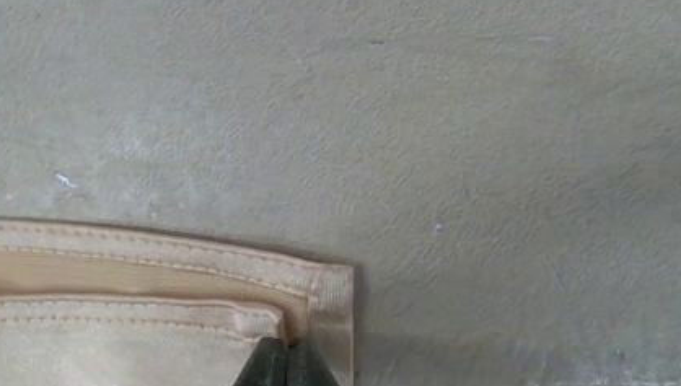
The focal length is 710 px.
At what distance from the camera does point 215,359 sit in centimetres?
15.7

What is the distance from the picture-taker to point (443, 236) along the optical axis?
0.478 feet

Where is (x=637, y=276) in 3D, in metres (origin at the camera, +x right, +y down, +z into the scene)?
(0.058, 0.017, 0.141)

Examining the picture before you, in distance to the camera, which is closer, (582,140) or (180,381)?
(582,140)

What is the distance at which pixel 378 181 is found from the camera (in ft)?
0.48

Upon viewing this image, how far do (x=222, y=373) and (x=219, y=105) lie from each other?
6.0 cm

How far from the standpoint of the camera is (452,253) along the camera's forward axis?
0.15 m

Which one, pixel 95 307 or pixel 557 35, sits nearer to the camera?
pixel 557 35

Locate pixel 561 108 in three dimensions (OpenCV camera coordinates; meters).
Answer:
(0.041, -0.015, 0.138)

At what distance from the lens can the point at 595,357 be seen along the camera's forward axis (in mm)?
145

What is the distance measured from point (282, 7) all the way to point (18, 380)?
10.9 centimetres

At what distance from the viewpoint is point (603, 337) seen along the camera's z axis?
5.69 inches

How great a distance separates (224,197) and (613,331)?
8.5 centimetres

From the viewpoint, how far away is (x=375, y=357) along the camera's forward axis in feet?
0.50

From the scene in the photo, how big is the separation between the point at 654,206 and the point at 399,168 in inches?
1.91

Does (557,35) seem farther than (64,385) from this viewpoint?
No

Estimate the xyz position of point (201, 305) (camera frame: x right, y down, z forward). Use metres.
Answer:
(-0.031, 0.025, 0.156)

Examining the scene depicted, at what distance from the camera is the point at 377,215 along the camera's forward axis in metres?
0.15

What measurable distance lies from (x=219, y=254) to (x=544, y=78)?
75 mm

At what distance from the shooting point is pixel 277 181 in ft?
0.49
